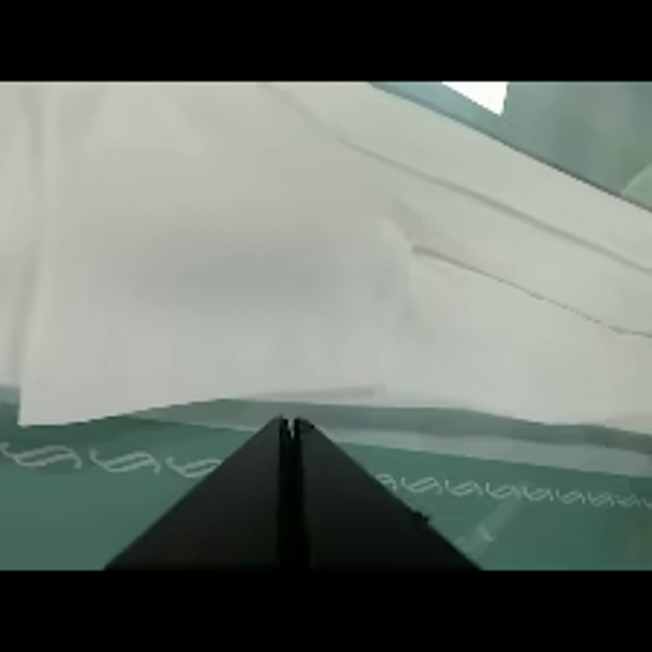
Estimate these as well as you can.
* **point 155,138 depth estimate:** 30.1 centimeters
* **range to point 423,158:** 38.8 centimeters
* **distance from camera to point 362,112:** 36.4 centimeters
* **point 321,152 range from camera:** 35.0 centimeters
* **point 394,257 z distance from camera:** 37.7 centimeters
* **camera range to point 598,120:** 47.4 centimeters
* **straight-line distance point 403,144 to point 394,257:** 6.2 centimeters
